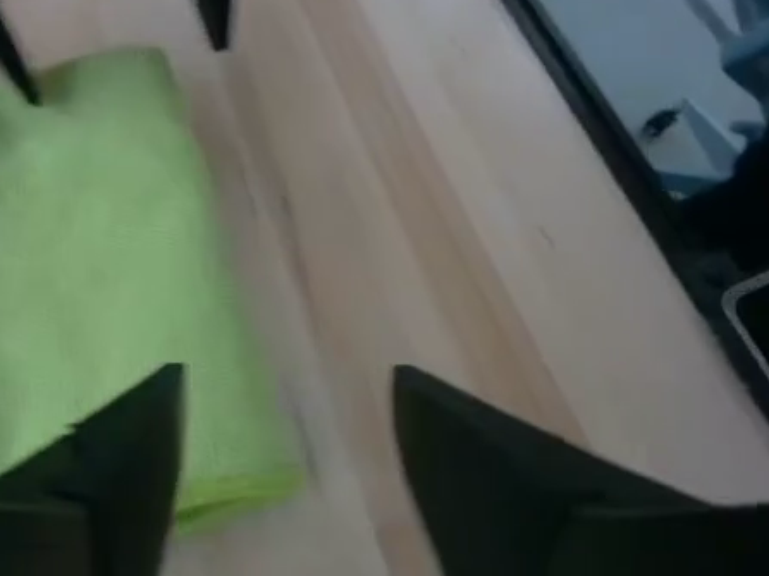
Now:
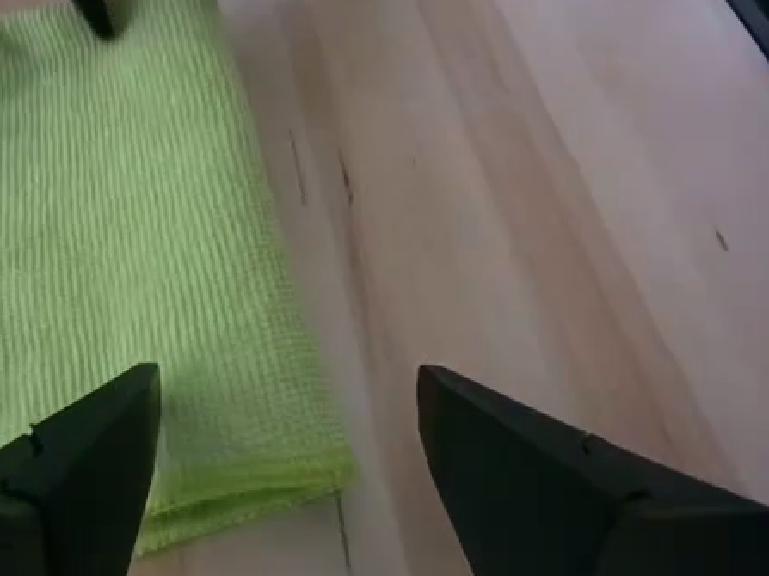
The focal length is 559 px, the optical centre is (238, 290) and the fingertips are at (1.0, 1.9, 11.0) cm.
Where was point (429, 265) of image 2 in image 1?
[355, 269]
